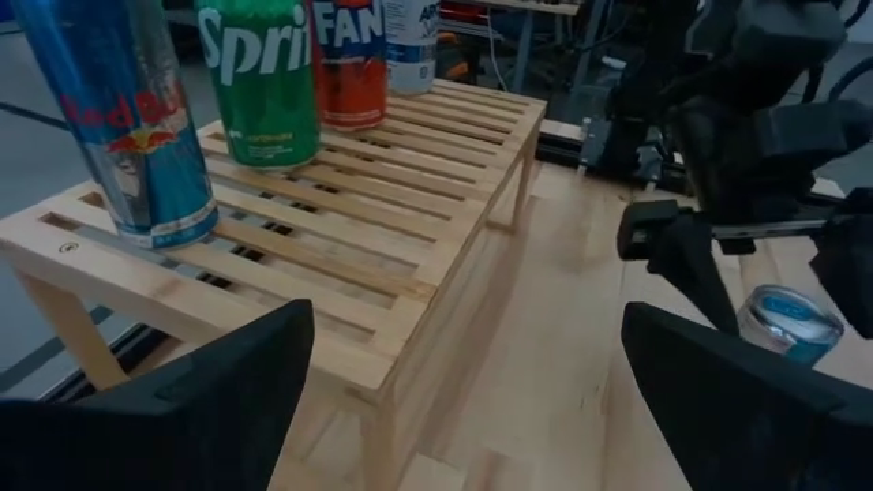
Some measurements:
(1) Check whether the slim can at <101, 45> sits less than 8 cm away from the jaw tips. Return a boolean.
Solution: false
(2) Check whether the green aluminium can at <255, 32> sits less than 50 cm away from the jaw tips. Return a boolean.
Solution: true
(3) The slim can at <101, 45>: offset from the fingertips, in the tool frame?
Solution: 14.8 cm to the left, 7.3 cm up, 9.8 cm forward
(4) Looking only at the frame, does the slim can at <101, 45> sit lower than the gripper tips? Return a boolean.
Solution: false
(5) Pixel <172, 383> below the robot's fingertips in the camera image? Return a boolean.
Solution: true
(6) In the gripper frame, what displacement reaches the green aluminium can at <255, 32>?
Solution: 11.6 cm to the left, 8.7 cm up, 18.3 cm forward
